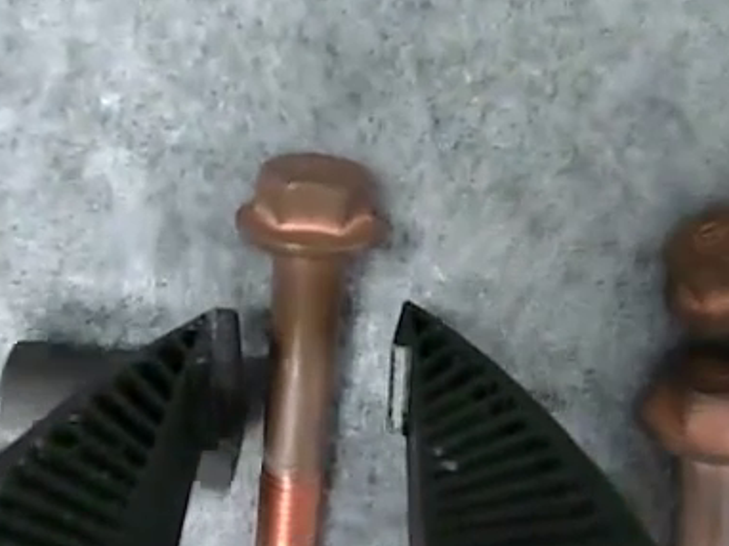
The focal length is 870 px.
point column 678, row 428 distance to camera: 14.0 centimetres
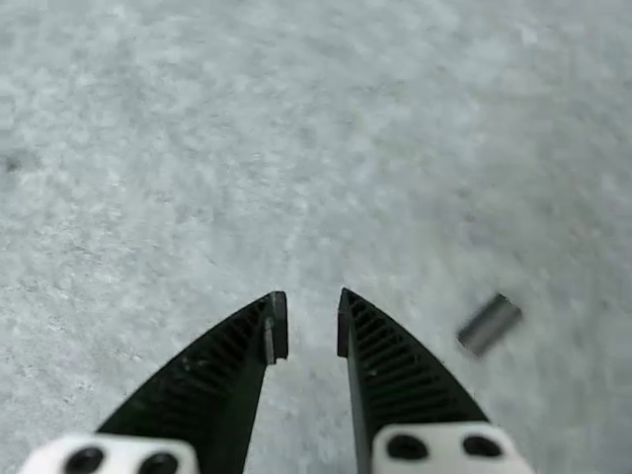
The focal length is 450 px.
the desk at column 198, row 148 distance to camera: 22.7 centimetres
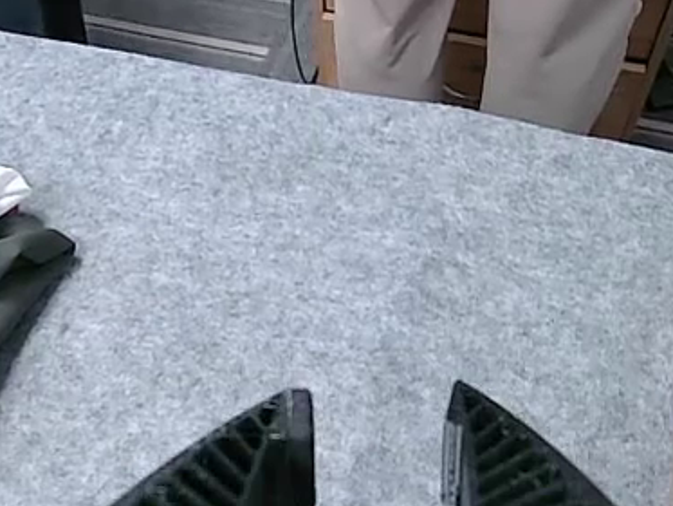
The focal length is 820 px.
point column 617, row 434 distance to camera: 35.8 centimetres
